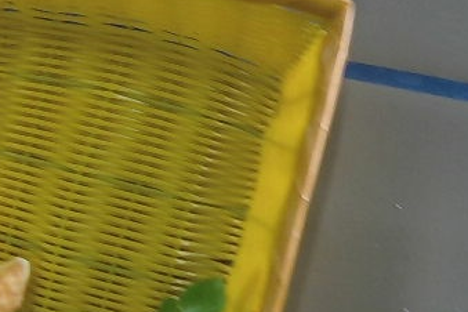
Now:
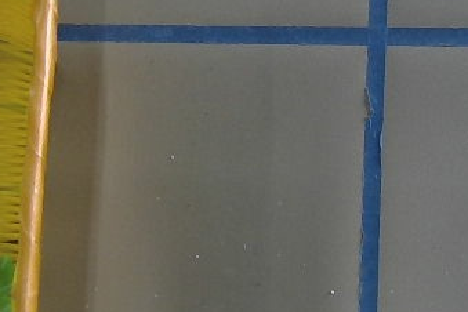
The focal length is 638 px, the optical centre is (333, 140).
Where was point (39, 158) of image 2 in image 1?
[305, 202]
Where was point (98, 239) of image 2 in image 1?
[310, 275]
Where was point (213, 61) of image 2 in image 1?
[458, 118]
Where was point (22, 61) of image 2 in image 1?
[266, 85]
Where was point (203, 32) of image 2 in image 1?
[453, 87]
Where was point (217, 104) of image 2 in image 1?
[455, 162]
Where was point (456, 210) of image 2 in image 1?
out of view
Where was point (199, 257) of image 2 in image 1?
out of view
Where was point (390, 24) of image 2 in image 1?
out of view
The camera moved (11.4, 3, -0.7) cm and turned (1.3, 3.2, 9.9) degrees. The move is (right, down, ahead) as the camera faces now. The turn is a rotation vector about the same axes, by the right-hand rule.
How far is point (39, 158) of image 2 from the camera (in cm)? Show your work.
Same point in image 1: (305, 202)
Lens distortion: small
Without the rotation = (305, 202) rotated by (-1.3, -3.2, -9.9) degrees = (282, 224)
Disparity in x = 282 − 39 = 243 px
Pixels from centre = 282 − 333 = -51 px
Depth = (focal length × move right − pixels from centre × move ahead) ÷ disparity = (638 × 11.4 − (-51) × (-0.7)) ÷ 243 = (7273.2 − 35.7) ÷ 243 = 7237.5 ÷ 243 = 29.8 cm
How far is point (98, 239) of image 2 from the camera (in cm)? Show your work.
Same point in image 1: (310, 275)
Lens distortion: small
Without the rotation = (310, 275) rotated by (-1.3, -3.2, -9.9) degrees = (299, 296)
Disparity in x = 299 − 98 = 201 px
Pixels from centre = 299 − 333 = -34 px
Depth = (focal length × move right − pixels from centre × move ahead) ÷ disparity = (638 × 11.4 − (-34) × (-0.7)) ÷ 201 = (7273.2 − 23.8) ÷ 201 = 7249.4 ÷ 201 = 36.1 cm
